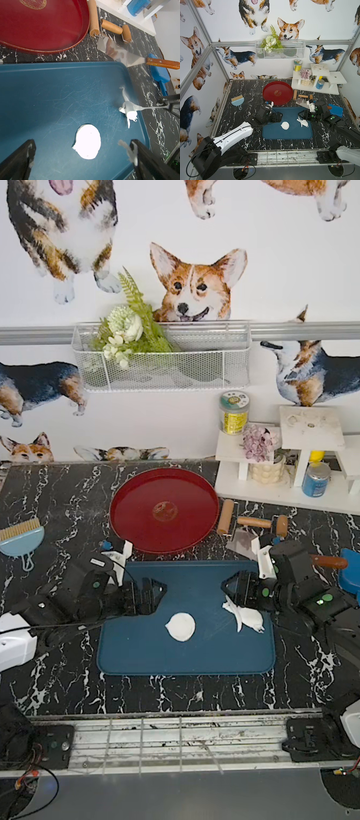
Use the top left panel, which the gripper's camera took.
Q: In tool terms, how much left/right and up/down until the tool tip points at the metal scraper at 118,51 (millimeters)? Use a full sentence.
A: The horizontal and vertical correction to target the metal scraper at 118,51 is 123mm right and 35mm up.
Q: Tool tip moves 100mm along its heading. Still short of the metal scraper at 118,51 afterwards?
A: Yes
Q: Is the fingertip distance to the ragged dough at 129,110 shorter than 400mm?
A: Yes
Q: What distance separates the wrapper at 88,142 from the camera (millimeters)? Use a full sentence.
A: The wrapper at 88,142 sits 209mm from the camera.
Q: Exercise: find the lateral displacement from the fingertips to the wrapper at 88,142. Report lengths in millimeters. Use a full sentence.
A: To line the gripper up with the wrapper at 88,142, it needs to move 10mm right.
